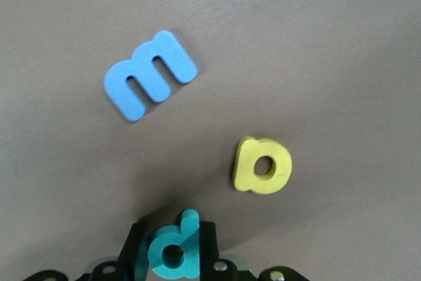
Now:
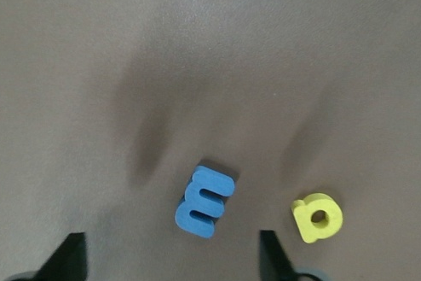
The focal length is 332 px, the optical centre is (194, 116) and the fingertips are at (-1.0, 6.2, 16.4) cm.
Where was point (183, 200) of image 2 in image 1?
[128, 58]
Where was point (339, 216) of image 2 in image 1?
[286, 175]
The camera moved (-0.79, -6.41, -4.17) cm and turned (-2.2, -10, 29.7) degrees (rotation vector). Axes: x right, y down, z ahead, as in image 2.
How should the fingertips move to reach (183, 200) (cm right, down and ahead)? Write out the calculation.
In image 1: (128, 58)
Lens distortion: small
With the camera's turn undone = (128, 58) rotated by (2.2, 10, -29.7) degrees = (161, 72)
Parallax in y = 72 - 200 = -128 px
Pixels from centre = 72 - 116 = -44 px
Depth = (focal length * move down - pixels from centre * move ahead) / parallax = (332 * (-6.41) - (-44) * (-4.17)) / (-128) = (-2128.12 - 183.48) / (-128) = -2311.6 / (-128) = 18.1 cm
Right of the camera = (x - centre x) * depth / focal length = (183 - 194) * 18.1 / 332 = -0.6 cm
Down from the camera = (y - centre y) * depth / focal length = (200 - 116) * 18.1 / 332 = 4.6 cm
Offset = (right, down, depth) - fingertips = (-0.6, 4.6, 18.1) - (-1.0, 6.2, 16.4) = (0.4, -1.6, 1.7) cm
Between the fingers? no
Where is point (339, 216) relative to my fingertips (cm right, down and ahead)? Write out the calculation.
In image 1: (286, 175)
Lens distortion: small
With the camera's turn undone = (286, 175) rotated by (2.2, 10, -29.7) degrees = (365, 94)
Parallax in y = 94 - 216 = -122 px
Pixels from centre = 94 - 116 = -22 px
Depth = (focal length * move down - pixels from centre * move ahead) / parallax = (332 * (-6.41) - (-22) * (-4.17)) / (-122) = (-2128.12 - 91.74) / (-122) = -2219.86 / (-122) = 18.2 cm
Right of the camera = (x - centre x) * depth / focal length = (339 - 194) * 18.2 / 332 = 7.9 cm
Down from the camera = (y - centre y) * depth / focal length = (216 - 116) * 18.2 / 332 = 5.5 cm
Offset = (right, down, depth) - fingertips = (7.9, 5.5, 18.2) - (-1.0, 6.2, 16.4) = (8.9, -0.7, 1.8) cm
Between the fingers? no
